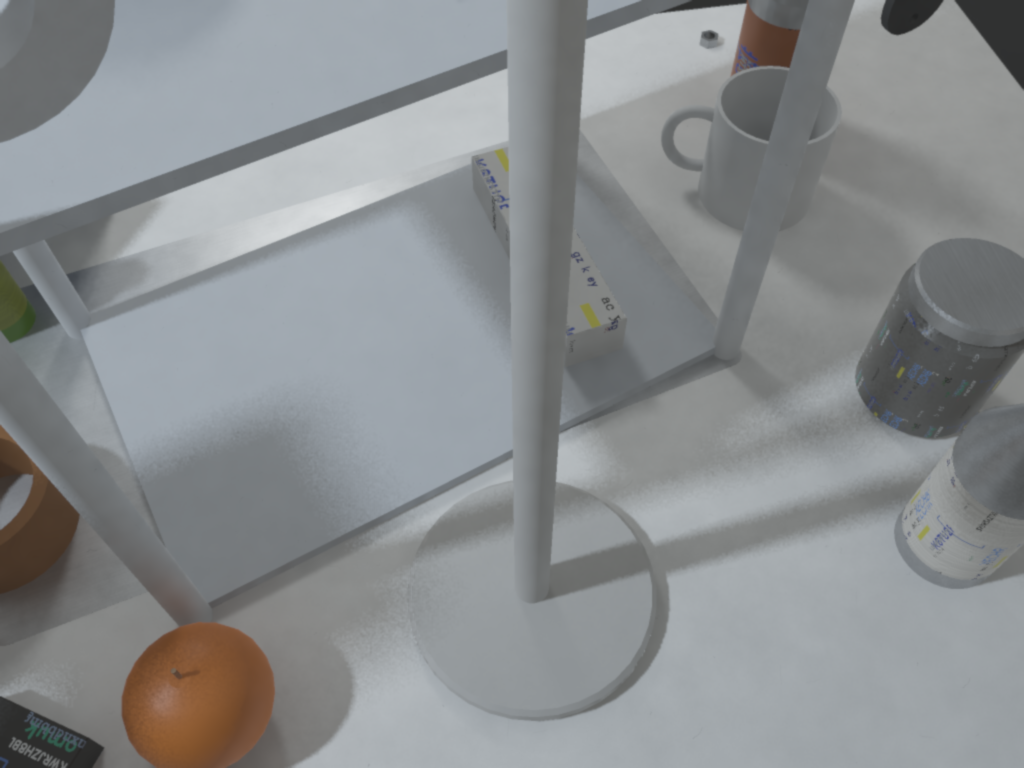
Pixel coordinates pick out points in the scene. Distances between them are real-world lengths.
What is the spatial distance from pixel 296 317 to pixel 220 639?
0.868ft

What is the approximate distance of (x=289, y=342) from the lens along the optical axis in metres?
0.657

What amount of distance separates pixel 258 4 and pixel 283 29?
0.069 feet

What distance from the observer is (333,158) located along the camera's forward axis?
0.780 m

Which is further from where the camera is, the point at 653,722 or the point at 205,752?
the point at 653,722

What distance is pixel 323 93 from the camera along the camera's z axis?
0.340m

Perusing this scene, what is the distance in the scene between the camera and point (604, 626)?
531 mm

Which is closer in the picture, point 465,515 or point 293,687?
point 293,687

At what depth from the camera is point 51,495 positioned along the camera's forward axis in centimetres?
55.3

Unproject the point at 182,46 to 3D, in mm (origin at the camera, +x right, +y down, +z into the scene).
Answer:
(-129, -132, 356)

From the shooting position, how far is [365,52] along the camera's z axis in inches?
13.91

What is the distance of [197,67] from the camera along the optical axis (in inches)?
13.74

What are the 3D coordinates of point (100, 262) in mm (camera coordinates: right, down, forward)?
(-322, -95, 714)

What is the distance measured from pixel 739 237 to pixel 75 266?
52.1cm

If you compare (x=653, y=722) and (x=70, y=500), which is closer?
(x=70, y=500)

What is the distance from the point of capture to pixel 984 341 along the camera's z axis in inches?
20.87

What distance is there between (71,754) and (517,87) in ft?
1.425
